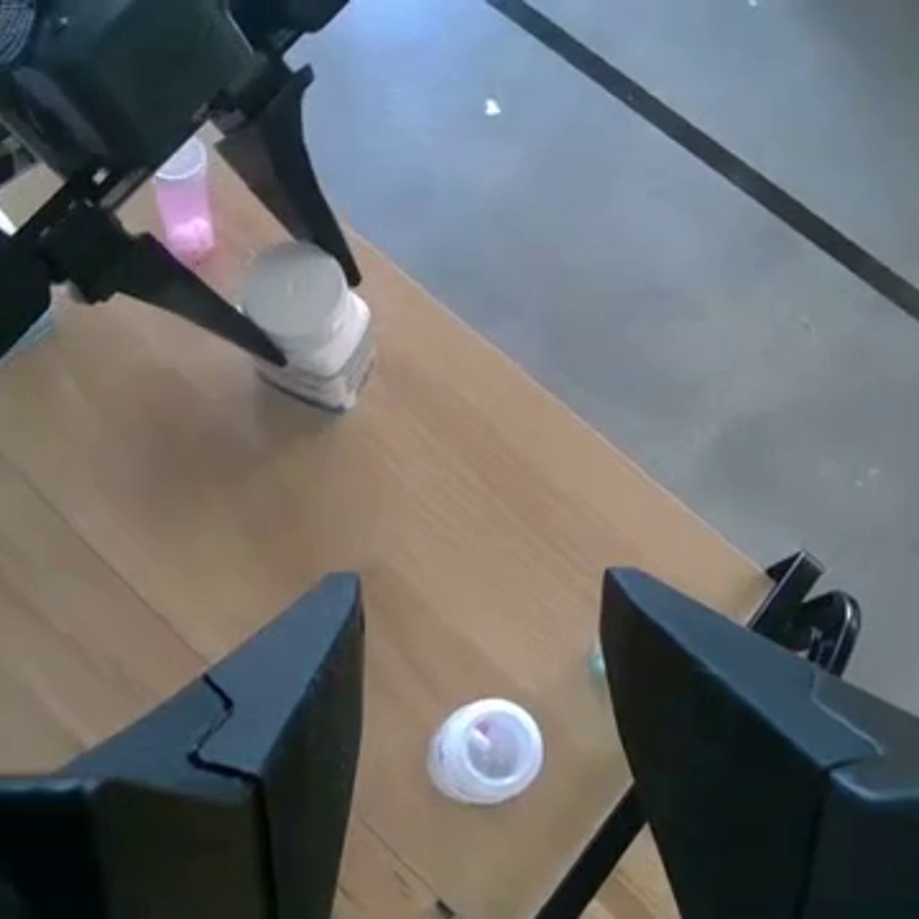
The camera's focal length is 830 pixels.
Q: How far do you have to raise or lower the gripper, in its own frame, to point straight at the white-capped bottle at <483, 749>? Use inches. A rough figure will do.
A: The white-capped bottle at <483, 749> is 5 inches down.
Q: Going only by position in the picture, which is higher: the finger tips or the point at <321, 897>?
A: The finger tips are higher in the picture.
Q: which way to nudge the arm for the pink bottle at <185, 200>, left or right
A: Hmm, left.
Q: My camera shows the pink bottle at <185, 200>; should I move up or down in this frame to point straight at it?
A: Up, in the image.
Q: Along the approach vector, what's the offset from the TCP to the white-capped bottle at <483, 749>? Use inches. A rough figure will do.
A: 5 inches in the pointing direction.
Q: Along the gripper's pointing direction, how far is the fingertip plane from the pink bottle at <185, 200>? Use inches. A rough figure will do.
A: About 11 inches along the axis.
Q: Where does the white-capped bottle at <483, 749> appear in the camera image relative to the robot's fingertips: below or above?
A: The white-capped bottle at <483, 749> appears below the robot's fingertips in the camera image.
